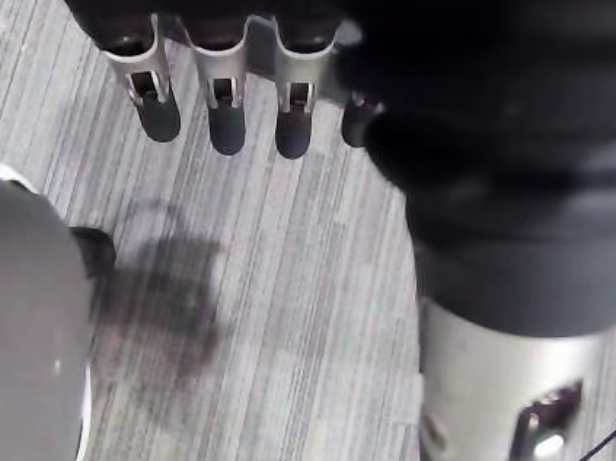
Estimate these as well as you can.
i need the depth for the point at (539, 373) About 9.0 centimetres.
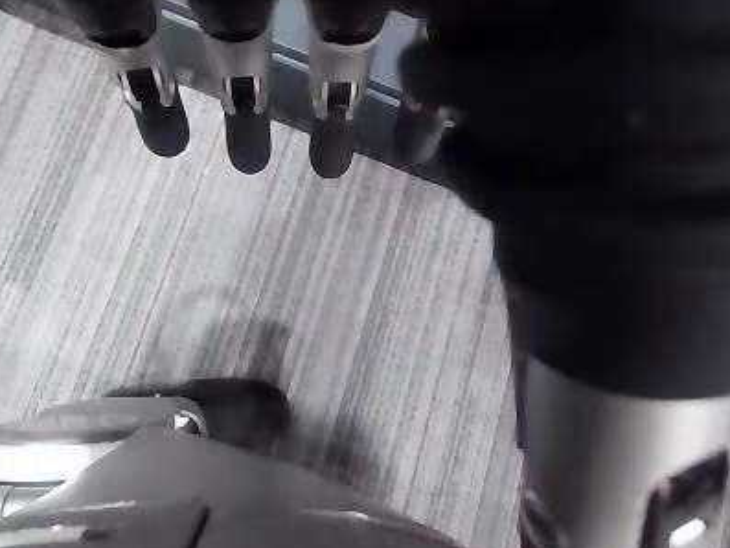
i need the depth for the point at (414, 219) About 62.8 centimetres.
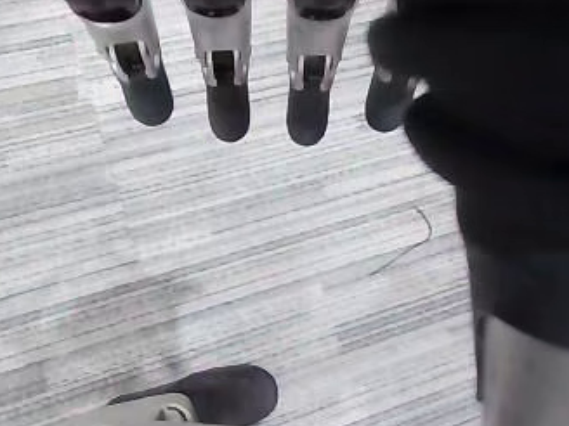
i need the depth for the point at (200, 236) About 62.5 centimetres.
